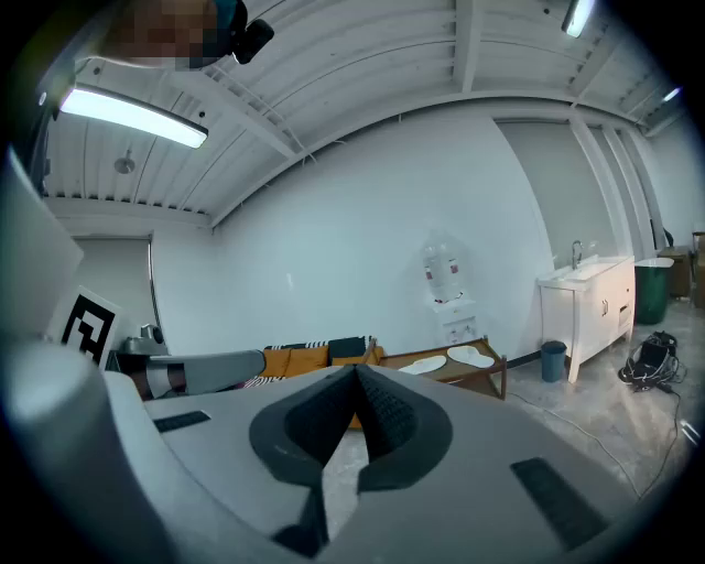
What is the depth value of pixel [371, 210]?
1493 millimeters
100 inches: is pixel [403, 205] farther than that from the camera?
No
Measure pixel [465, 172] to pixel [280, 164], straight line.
1976 millimeters
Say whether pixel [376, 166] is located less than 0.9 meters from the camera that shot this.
No
